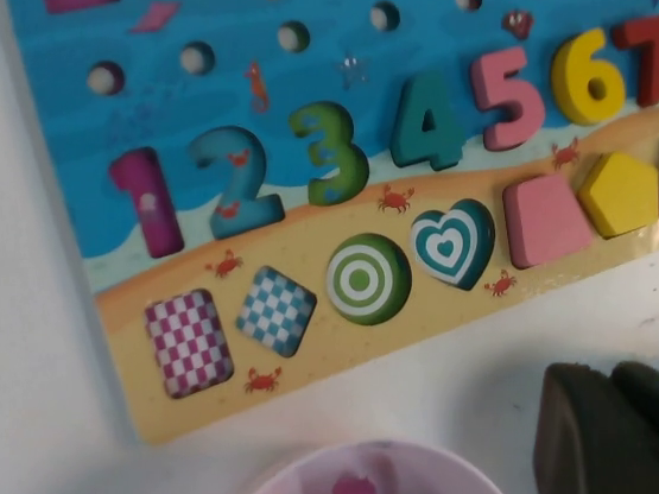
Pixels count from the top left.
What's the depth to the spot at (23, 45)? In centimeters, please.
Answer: 26.0 centimeters
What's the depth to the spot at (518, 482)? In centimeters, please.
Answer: 29.0 centimeters
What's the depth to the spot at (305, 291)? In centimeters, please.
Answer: 27.5 centimeters
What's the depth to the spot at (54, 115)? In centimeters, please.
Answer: 25.9 centimeters
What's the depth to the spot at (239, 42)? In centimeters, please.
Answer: 28.1 centimeters
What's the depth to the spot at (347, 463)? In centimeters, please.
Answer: 26.5 centimeters
